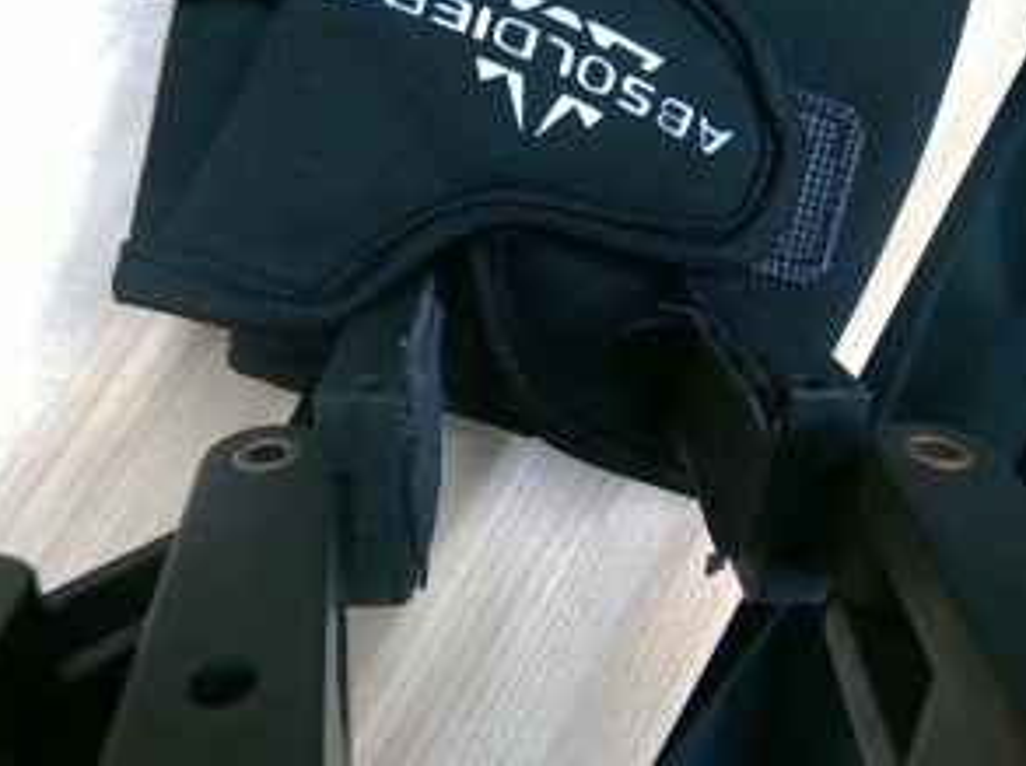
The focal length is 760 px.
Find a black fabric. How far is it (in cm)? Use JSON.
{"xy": [393, 141], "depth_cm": 8.7}
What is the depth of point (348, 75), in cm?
8.5
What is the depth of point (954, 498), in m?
0.065
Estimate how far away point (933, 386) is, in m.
0.185
